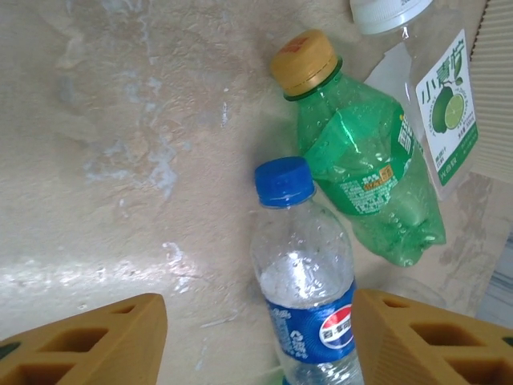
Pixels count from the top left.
For my lab report, what is the width of the blue cap at [284, 182], in centimeters? Digits only.

3.0

From where the camera stands, is the lime label at [444, 91] or the green bottle closer?

green bottle

Estimate how far the lime label at [444, 91] lies from the green bottle at [358, 146] in the physical scene. In centimeters, please. Digits only.

8.8

Looking at the picture, what's the actual width of the green bottle, in centimeters? Digits only.

5.7

